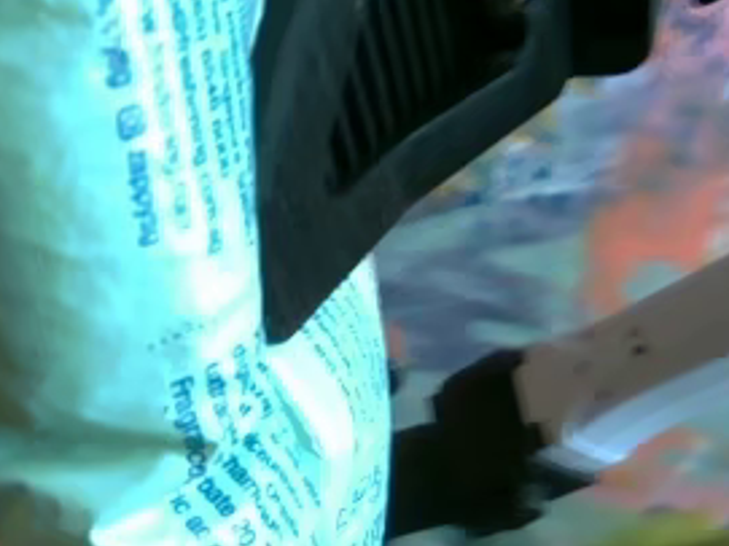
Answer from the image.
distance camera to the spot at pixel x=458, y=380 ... 0.51 m
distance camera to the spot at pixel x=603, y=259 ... 1.16 m
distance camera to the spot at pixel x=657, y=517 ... 1.48 m
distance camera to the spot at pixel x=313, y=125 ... 0.08 m
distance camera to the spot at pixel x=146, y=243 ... 0.05 m
